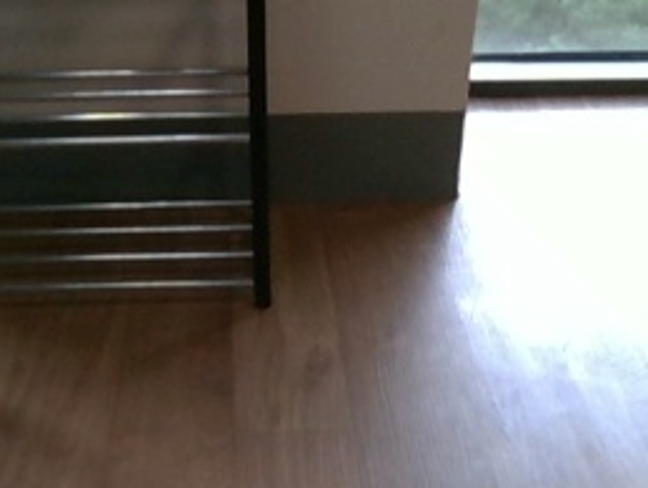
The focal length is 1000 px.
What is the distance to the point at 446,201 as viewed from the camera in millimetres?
1265

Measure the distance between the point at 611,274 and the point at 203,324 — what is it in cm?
45.7

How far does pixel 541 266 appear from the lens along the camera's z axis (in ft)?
3.72

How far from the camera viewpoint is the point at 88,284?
40.94 inches

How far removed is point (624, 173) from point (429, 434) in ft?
2.01

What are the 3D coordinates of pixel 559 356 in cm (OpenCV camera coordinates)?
(22.9, 11.1, 98.3)

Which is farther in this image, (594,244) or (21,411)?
(594,244)

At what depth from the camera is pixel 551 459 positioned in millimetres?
853

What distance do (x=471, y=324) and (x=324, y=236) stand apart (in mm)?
241

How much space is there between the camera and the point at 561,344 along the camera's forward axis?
1000mm

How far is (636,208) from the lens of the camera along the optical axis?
126.1 centimetres

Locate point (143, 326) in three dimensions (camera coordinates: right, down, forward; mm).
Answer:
(-186, 85, 1015)

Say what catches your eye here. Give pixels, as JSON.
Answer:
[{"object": "grey skirting", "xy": [359, 153]}]

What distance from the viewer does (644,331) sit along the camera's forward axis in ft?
3.36

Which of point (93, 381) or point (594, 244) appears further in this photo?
point (594, 244)

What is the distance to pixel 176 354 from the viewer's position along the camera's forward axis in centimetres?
97.6

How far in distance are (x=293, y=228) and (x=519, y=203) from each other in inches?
11.43
